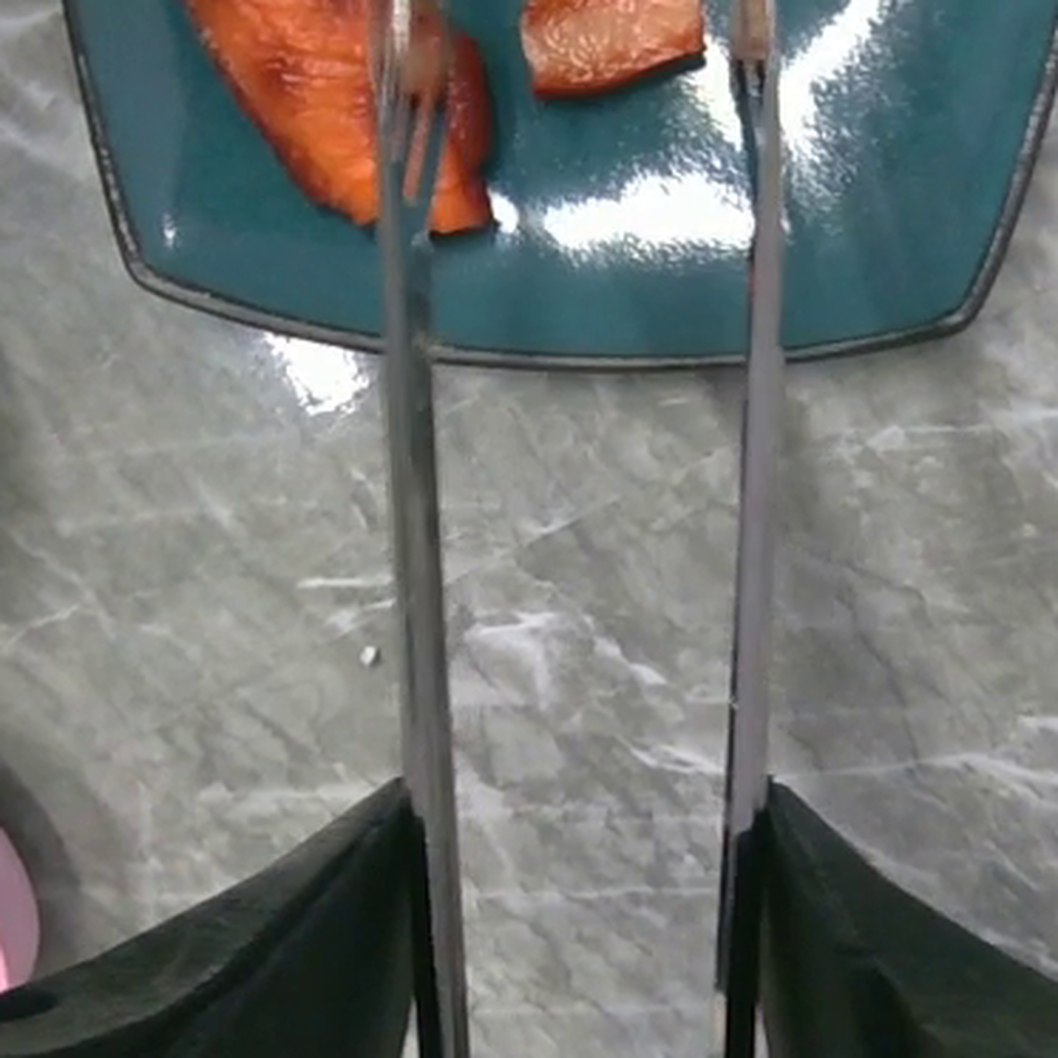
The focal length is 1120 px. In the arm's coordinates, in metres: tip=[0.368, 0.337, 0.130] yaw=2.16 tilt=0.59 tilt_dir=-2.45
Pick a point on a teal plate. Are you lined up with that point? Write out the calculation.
Teal plate: at (917, 92)
Spot straight below the gripper: (641, 609)
Offset right in the image ~ 0.051 m
Offset up in the image ~ 0.104 m
Image right, in the arm's axes = (cos(yaw), sin(yaw)) = (cos(2.16), sin(2.16)) = (-0.556, 0.831)
Image up, in the arm's axes = (-sin(yaw), cos(yaw)) = (-0.831, -0.556)
Move = offset right * image right + offset up * image up = 0.051 * (-0.556, 0.831) + 0.104 * (-0.831, -0.556) = (-0.115, -0.015) m
Goal = tip + move = (0.368, 0.337) + (-0.115, -0.015) = (0.253, 0.322) m
Length of the move = sqrt((-0.115)**2 + (-0.015)**2) = 0.116 m
Lined up (within 0.02 m)? 0.116 >= 0.02, so no
